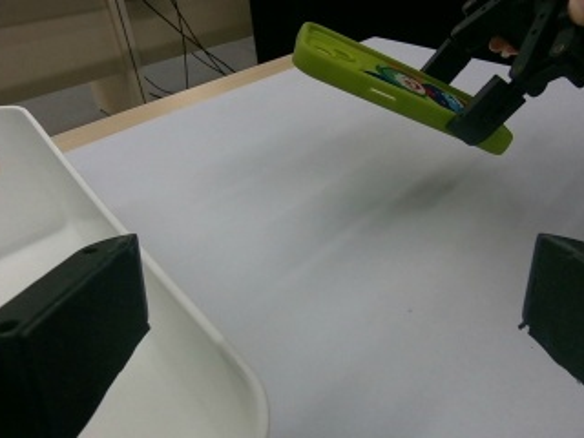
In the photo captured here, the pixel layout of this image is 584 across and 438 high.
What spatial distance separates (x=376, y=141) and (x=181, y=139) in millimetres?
201

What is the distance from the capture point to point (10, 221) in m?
0.28

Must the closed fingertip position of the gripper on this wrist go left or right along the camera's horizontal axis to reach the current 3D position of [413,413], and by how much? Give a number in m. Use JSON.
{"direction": "right", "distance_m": 0.046}

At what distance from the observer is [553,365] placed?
0.20m

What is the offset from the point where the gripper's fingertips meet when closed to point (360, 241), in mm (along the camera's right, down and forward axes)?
(37, 9, 171)

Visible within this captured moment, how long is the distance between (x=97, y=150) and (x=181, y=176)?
0.11m

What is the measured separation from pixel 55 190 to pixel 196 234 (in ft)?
0.33

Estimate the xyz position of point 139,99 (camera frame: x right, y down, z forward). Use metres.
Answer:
(-0.657, -0.517, 1.725)

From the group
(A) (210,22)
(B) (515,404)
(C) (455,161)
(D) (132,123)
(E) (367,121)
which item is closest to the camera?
(B) (515,404)

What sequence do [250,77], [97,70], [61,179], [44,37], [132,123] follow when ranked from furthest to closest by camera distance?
1. [97,70]
2. [44,37]
3. [250,77]
4. [132,123]
5. [61,179]

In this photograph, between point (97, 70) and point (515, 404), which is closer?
point (515, 404)

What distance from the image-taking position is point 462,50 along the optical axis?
0.941 ft

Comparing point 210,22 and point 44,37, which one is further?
point 210,22

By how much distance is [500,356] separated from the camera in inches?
8.23

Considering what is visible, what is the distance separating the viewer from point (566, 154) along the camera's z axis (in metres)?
0.37

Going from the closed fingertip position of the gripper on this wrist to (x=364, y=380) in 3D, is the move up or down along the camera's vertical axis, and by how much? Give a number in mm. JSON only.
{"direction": "down", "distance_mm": 75}

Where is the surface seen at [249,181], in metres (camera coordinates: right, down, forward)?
(-0.037, -0.033, 0.350)

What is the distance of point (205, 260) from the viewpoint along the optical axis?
0.28 metres

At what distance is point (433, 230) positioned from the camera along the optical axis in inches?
11.41

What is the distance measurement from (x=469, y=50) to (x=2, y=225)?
35.8 cm

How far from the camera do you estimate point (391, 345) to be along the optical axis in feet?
0.71

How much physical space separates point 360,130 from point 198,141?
170mm

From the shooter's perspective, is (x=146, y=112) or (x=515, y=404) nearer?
(x=515, y=404)

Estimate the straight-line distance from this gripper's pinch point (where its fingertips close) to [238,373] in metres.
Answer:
0.05

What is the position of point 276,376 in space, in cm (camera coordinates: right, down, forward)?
(-0.8, 8.2, 20.6)

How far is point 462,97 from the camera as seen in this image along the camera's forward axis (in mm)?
295

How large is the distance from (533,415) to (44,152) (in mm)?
296
